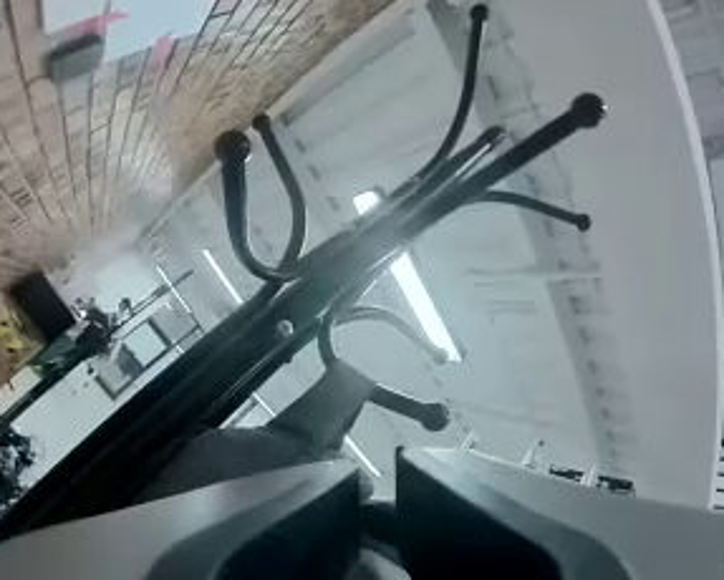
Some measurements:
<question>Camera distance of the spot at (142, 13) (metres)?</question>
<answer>Somewhere near 0.471 metres.</answer>
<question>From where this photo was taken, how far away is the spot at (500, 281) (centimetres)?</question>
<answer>Approximately 217.3 centimetres.</answer>
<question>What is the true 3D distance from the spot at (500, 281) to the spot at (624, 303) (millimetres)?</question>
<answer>Looks like 807 millimetres.</answer>
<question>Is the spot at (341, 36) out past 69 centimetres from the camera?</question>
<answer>Yes</answer>
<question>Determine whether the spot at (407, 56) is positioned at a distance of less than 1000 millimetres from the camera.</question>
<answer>No</answer>
